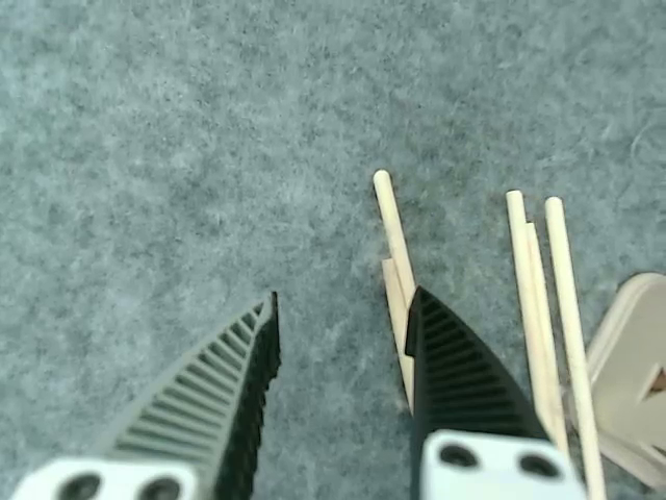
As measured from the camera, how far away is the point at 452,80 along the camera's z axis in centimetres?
18.9

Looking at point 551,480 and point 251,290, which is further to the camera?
point 251,290

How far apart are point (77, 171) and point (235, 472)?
0.12 m

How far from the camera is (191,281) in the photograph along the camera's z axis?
0.17m

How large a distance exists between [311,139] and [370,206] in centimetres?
3.3

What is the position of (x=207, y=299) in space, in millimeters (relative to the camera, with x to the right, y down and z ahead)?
(-41, 18, 166)

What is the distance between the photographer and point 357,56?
0.592ft

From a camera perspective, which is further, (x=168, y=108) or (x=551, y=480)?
(x=168, y=108)

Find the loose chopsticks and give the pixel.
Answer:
[541, 293]

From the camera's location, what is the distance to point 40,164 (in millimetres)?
157

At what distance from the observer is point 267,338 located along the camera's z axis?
4.74 inches

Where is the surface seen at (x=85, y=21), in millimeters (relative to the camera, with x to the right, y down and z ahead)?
(-81, -77, 161)

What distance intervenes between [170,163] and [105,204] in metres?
0.03

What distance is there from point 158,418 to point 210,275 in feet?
0.27

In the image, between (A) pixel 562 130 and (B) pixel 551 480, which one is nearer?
(B) pixel 551 480

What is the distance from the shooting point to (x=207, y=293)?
16.6 centimetres

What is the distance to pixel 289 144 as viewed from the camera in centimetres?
17.3

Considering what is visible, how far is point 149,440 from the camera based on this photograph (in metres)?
0.08
